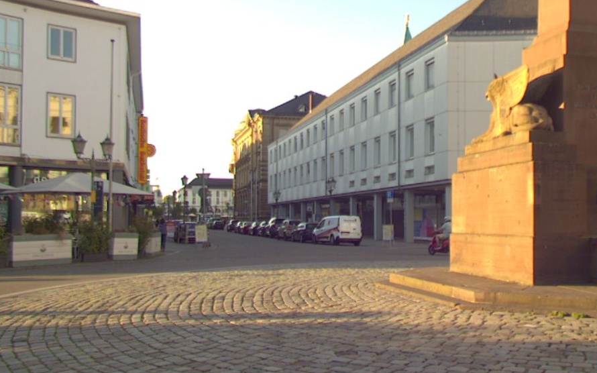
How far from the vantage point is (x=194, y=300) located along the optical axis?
1173 cm

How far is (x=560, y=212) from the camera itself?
9.88 metres

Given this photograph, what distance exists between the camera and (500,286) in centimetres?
969

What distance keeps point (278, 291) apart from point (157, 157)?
4813cm

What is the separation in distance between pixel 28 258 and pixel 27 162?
9.84 metres

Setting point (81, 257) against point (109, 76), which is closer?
point (81, 257)

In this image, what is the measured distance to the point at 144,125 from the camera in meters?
59.1

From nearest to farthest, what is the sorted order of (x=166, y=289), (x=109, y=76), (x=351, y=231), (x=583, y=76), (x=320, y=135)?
(x=583, y=76), (x=166, y=289), (x=109, y=76), (x=351, y=231), (x=320, y=135)

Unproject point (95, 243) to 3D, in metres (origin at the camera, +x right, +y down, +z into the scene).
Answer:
(-7.01, 1.94, 23.73)

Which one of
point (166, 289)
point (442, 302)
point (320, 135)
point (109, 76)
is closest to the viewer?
point (442, 302)

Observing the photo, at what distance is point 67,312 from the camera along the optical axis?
10.8 meters

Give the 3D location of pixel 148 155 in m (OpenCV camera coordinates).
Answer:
(-12.91, -2.56, 59.08)

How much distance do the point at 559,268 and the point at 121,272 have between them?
13.9m

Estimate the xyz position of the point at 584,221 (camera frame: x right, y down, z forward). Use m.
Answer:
(4.36, 0.52, 9.91)

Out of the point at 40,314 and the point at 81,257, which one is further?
the point at 81,257

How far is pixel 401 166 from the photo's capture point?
43773mm

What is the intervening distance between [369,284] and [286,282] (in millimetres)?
2450

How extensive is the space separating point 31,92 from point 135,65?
11866 millimetres

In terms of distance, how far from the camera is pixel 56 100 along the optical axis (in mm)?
31680

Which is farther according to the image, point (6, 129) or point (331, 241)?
point (331, 241)

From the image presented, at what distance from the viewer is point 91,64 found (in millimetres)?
32664

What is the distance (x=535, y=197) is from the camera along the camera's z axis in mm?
9835

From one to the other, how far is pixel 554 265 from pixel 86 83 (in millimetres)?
27238
